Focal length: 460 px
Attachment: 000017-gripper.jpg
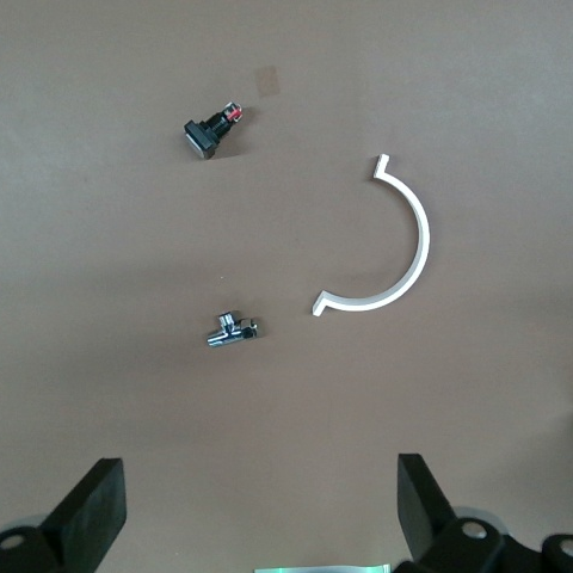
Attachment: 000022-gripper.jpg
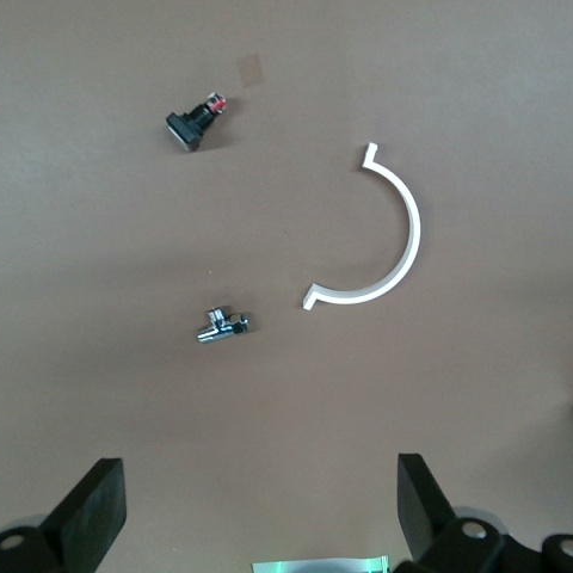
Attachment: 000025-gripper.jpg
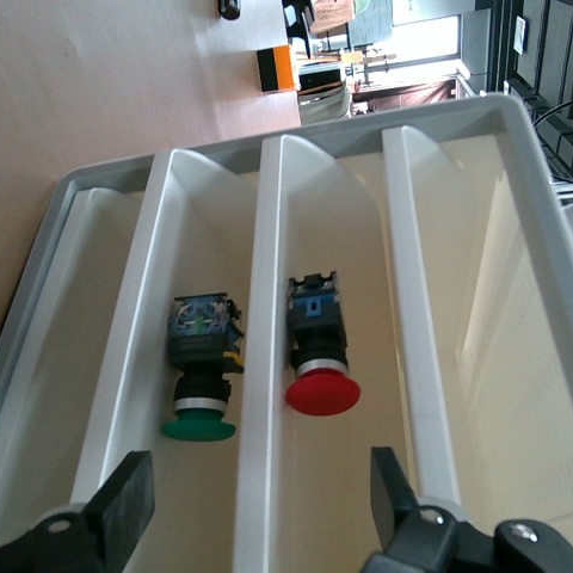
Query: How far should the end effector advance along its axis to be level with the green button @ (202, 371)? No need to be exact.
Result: Something like 85 mm.
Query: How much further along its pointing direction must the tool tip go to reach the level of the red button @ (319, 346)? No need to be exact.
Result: About 76 mm, forward only.
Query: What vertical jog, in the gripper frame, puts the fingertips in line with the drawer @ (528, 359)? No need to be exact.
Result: Offset is 18 mm up.
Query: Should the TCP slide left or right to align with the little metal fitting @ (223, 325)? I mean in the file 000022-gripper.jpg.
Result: Left, as far as I can tell.
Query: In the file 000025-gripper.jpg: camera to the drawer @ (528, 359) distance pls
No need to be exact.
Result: Estimated at 249 mm.
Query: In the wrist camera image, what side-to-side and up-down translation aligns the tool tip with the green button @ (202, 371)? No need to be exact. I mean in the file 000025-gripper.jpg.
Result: 38 mm to the left and 12 mm up.
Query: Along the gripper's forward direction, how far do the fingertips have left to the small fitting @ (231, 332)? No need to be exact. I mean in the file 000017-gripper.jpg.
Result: About 382 mm.
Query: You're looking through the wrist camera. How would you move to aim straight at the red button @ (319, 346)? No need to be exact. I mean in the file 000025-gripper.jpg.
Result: Roughly 24 mm to the right and 27 mm up.
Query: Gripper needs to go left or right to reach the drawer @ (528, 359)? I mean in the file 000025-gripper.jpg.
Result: Right, that's it.
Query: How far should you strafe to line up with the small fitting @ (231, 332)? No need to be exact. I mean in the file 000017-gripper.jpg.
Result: Roughly 63 mm to the left.
